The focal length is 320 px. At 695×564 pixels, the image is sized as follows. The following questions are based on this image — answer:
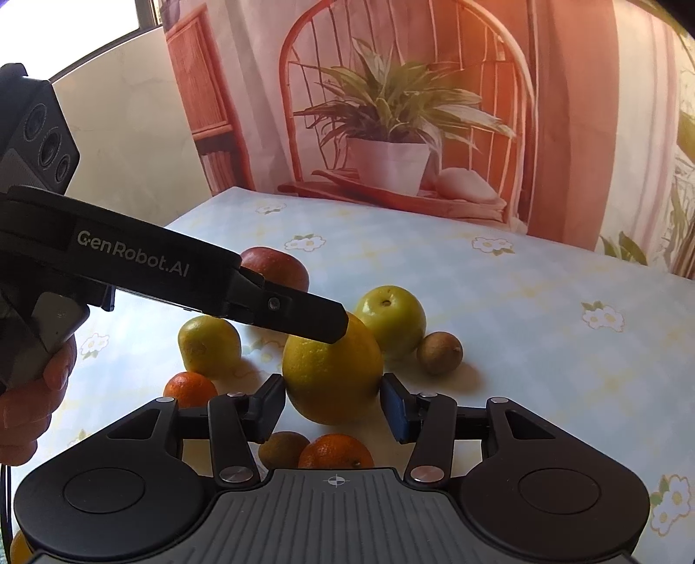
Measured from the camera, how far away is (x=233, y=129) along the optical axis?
1.920 ft

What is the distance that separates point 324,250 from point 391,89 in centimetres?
26.0

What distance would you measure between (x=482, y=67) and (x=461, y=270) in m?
0.27

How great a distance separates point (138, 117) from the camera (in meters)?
0.72

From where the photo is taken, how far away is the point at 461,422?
83 mm

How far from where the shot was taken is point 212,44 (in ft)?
1.48

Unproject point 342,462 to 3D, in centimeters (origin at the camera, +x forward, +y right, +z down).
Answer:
(13.3, 0.4, 7.1)

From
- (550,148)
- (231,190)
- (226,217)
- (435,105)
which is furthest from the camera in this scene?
(231,190)

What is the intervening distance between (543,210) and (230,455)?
1.504 feet

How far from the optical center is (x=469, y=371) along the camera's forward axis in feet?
0.64

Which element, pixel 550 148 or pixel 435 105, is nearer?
pixel 550 148

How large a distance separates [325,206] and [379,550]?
427mm

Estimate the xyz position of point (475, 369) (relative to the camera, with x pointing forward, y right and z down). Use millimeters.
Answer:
(195, 93, 43)

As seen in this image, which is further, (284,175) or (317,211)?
(284,175)

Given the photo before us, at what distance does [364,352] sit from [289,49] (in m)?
0.51

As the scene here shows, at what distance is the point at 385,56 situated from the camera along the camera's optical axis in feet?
1.12

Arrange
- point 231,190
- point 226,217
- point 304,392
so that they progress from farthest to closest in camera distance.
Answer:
point 231,190 → point 226,217 → point 304,392

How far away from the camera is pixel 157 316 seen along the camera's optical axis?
0.982 ft

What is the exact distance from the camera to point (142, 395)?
22.0 centimetres

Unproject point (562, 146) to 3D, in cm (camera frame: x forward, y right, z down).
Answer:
(29.1, 28.4, -19.5)

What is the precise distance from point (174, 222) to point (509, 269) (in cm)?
50.9

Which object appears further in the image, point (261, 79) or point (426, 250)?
point (261, 79)

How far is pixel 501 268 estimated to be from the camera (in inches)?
10.62
